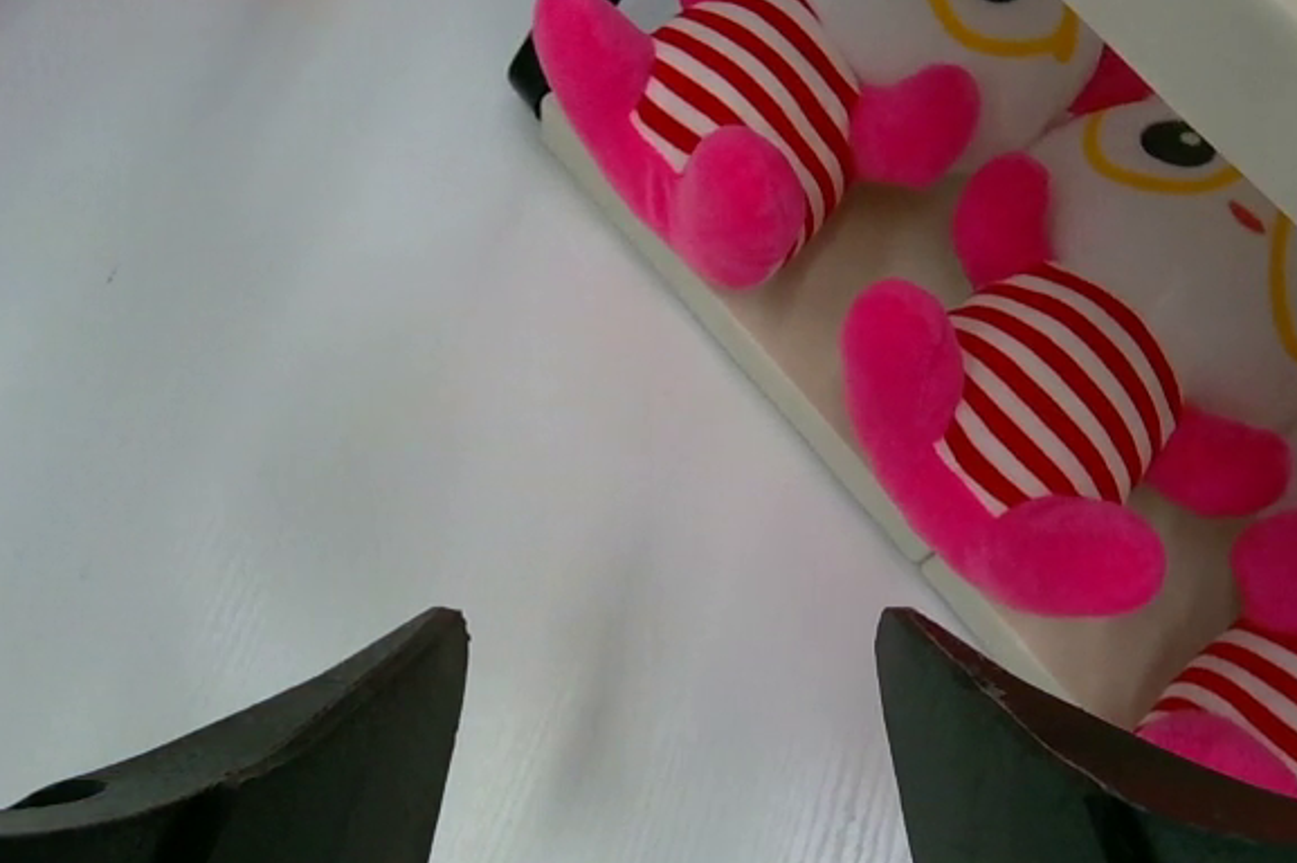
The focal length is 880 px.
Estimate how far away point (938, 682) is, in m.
0.115
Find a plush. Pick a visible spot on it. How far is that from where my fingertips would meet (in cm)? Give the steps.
Where the fingertips would meet: at (670, 623), depth ≈ 14.9 cm
Plush: at (1149, 326), depth ≈ 25.6 cm
Ahead = object depth − fingertip depth = 25.6 − 14.9 = 10.7 cm
Right of the fingertips ≈ 13.8 cm
Down from the fingertips ≈ -7.2 cm
Total distance = √(ahead² + right² + down²) = √(10.7² + 13.8² + (-7.2)²) = 18.9 cm
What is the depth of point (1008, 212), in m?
0.270
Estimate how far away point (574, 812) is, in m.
0.298
